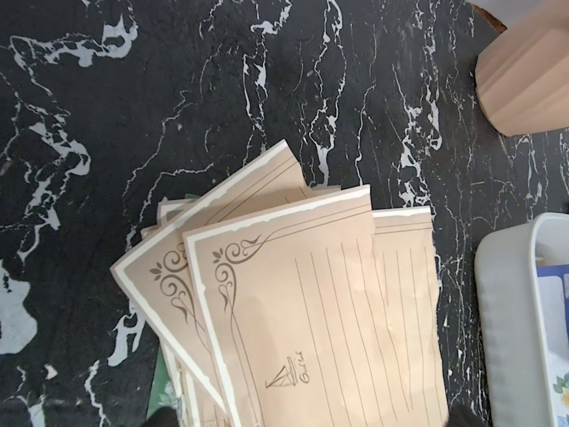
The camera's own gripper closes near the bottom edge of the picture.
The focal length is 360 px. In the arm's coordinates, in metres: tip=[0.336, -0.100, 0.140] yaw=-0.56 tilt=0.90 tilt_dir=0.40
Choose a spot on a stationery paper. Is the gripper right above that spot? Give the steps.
Stationery paper: at (285, 266)
Spot straight below the gripper: (189, 371)
Error right in the image ≈ 0.049 m
Error up in the image ≈ 0.053 m
Image right, in the arm's axes = (cos(yaw), sin(yaw)) = (cos(-0.56), sin(-0.56)) = (0.847, -0.531)
Image up, in the arm's axes = (-sin(yaw), cos(yaw)) = (0.531, 0.847)
Move = error right × image right + error up × image up = 0.049 × (0.847, -0.531) + 0.053 × (0.531, 0.847) = (0.070, 0.019) m
Goal = tip + move = (0.336, -0.100) + (0.070, 0.019) = (0.406, -0.081) m
Length of the move = √(0.070² + 0.019²) = 0.073 m
Lined up (within 0.02 m)? 0.073 ≥ 0.02, so no
